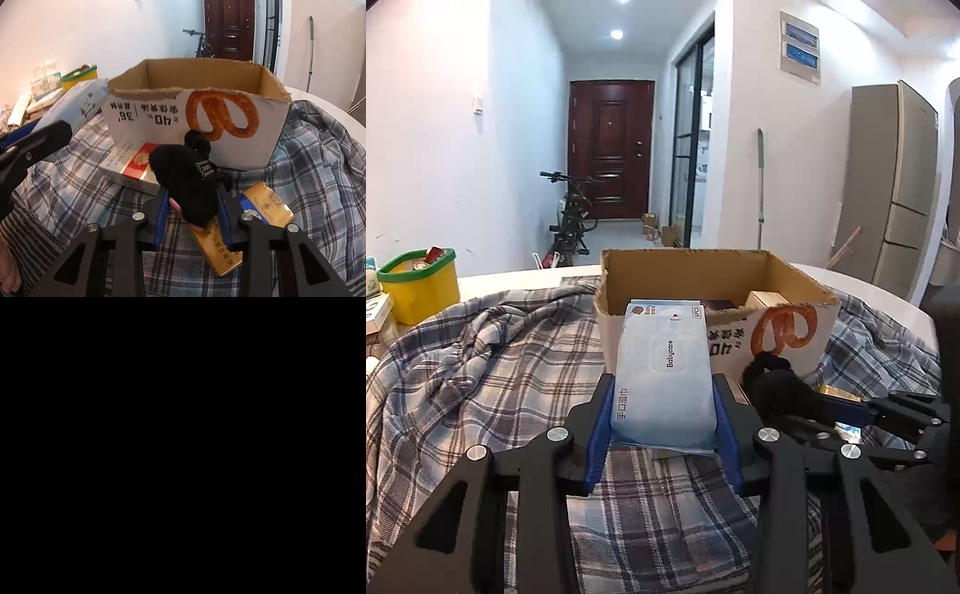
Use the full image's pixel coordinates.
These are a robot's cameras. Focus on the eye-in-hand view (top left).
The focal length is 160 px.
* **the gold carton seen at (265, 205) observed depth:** 12.0 cm.
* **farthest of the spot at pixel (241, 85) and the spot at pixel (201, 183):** The spot at pixel (241, 85).
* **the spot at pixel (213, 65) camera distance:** 21.8 cm.
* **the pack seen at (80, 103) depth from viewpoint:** 9.7 cm.
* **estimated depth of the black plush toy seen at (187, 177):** 10.8 cm.
